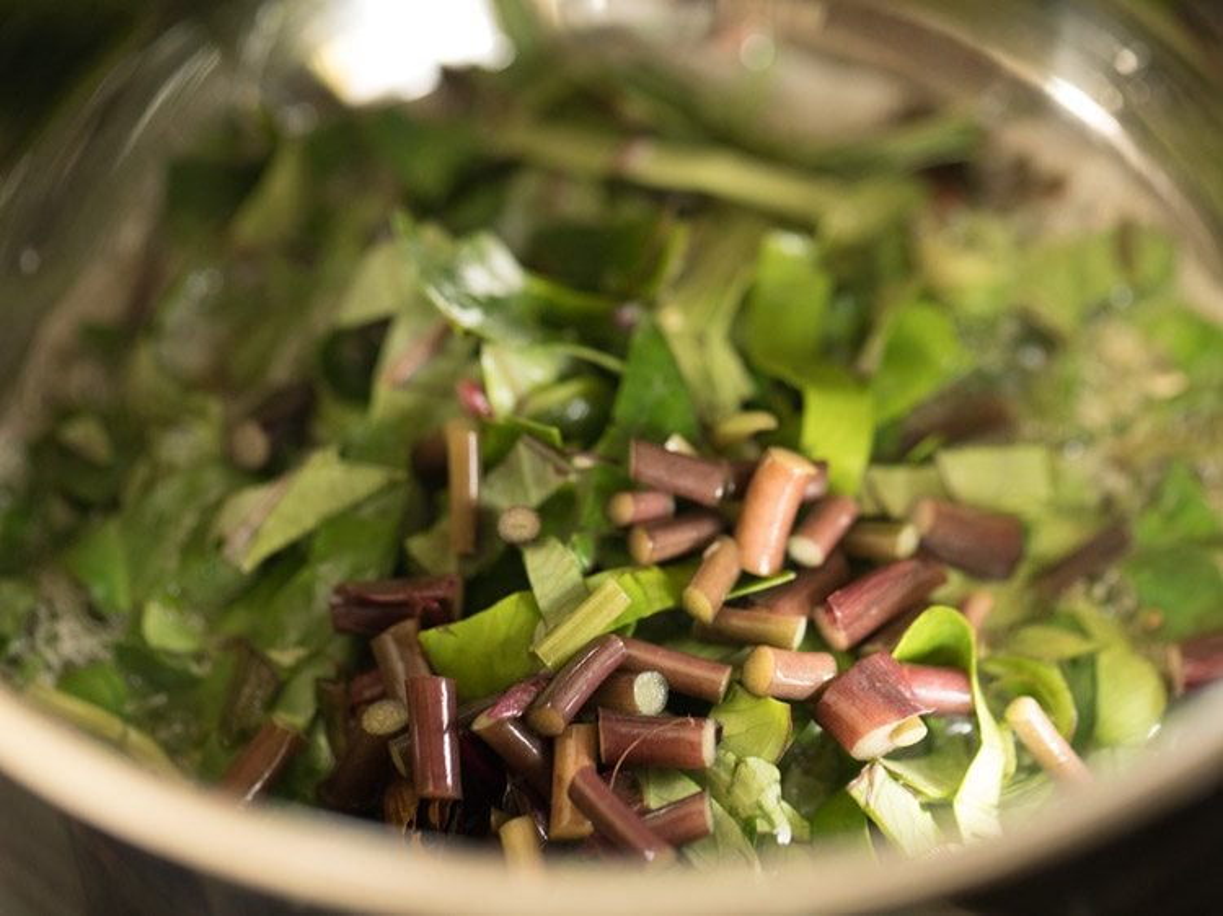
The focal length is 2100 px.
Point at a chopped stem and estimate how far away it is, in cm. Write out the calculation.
Position in the image: (462, 483)
Opposite edges: (462, 418), (463, 554)
Span in the image = √((463 - 462)² + (554 - 418)²) = 136 px
Physical span ≈ 2.1 cm
Depth = focal length · physical span / span in the image = 2100 · 2.1 / 136 = 32.4 cm
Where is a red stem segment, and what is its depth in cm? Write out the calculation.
Position in the image: (876, 600)
Opposite edges: (821, 631), (940, 564)
Span in the image = √((940 - 821)² + (631 - 564)²) = 137 px
Physical span ≈ 2.0 cm
Depth = focal length · physical span / span in the image = 2100 · 2.0 / 137 = 30.7 cm
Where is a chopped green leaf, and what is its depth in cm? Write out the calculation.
Position in the image: (992, 748)
Opposite edges: (935, 607), (993, 835)
Span in the image = √((993 - 935)² + (835 - 607)²) = 235 px
Physical span ≈ 3.4 cm
Depth = focal length · physical span / span in the image = 2100 · 3.4 / 235 = 30.4 cm
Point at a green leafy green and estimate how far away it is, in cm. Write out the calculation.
Position in the image: (516, 628)
Opposite edges: (431, 664), (682, 579)
Span in the image = √((682 - 431)² + (664 - 579)²) = 265 px
Physical span ≈ 3.9 cm
Depth = focal length · physical span / span in the image = 2100 · 3.9 / 265 = 30.9 cm
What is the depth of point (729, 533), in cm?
32.2
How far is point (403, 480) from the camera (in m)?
0.342
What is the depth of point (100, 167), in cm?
39.6
